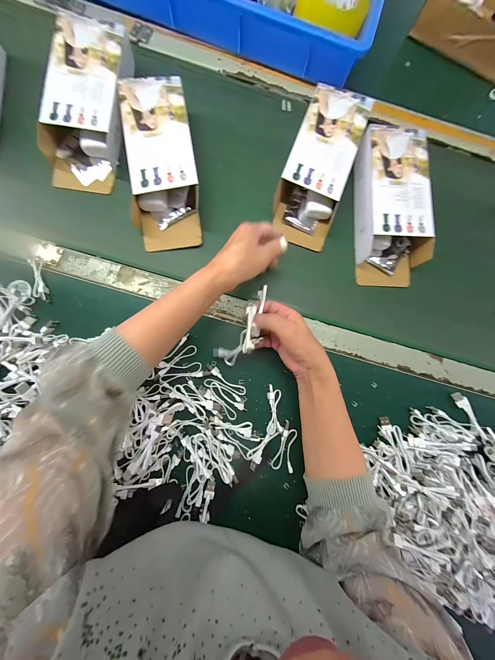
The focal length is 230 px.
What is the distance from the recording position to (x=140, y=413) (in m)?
0.333

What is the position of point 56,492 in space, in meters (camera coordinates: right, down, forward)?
(-0.136, 0.117, 0.167)

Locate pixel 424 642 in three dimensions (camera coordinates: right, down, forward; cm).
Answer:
(13.2, 23.4, 17.4)

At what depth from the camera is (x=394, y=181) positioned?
1.227 ft

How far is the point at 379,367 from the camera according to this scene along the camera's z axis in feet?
1.248

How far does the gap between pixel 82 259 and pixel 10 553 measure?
36.4 cm

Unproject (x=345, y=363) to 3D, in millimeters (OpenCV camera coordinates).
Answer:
(161, 54, 383)

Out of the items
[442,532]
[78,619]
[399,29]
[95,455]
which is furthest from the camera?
[399,29]

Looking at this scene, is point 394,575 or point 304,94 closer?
point 394,575

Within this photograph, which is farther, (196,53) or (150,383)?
(196,53)

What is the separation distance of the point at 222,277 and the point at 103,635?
292mm

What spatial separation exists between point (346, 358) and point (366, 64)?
1.862ft

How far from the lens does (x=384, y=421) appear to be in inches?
14.47

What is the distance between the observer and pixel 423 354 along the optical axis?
39.1 cm

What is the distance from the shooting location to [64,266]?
37.2cm

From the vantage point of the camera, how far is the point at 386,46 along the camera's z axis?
43.8 cm

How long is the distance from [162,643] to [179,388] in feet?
0.746

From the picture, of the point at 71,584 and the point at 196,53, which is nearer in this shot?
the point at 71,584

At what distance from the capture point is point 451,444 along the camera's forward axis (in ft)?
1.118

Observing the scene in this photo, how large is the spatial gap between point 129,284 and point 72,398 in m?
0.216

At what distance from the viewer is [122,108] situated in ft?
1.160

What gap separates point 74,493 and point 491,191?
811mm

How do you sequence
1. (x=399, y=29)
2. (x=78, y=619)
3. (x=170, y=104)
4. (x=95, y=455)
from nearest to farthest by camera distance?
(x=78, y=619) → (x=95, y=455) → (x=170, y=104) → (x=399, y=29)
